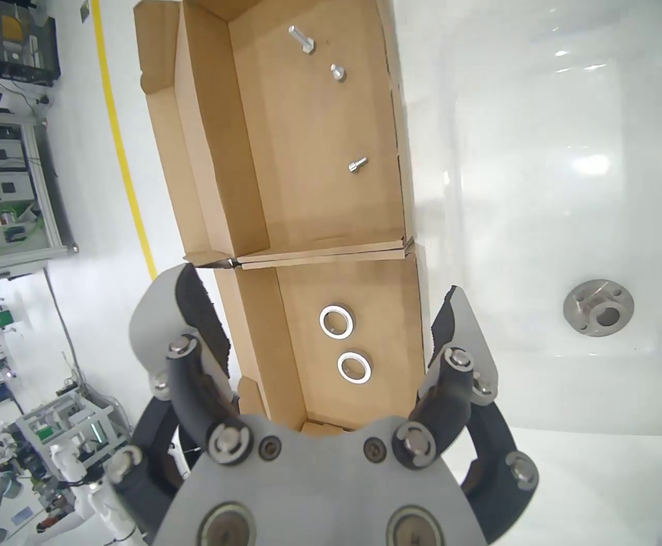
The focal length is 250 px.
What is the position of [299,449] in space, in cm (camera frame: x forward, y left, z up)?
(5.9, 0.6, -4.2)

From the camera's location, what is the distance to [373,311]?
325 mm

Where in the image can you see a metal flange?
(598, 314)

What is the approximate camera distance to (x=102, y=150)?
167.3cm

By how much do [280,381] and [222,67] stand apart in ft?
1.477

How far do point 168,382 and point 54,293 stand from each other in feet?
13.853

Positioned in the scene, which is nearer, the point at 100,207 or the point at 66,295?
the point at 100,207

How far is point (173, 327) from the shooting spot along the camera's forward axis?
0.273 ft

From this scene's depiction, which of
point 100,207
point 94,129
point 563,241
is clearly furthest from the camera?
point 100,207

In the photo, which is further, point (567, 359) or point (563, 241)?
point (567, 359)

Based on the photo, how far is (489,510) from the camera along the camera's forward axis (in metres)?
0.054

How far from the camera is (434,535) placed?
0.149ft

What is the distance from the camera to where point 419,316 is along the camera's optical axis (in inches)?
11.17

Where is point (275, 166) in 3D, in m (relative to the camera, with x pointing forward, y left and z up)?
(0.332, 0.064, 0.148)

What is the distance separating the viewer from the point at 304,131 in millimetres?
300

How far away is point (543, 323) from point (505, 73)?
0.243 m

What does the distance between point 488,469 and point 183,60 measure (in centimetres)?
47.2

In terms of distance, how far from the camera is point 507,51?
19.9 cm
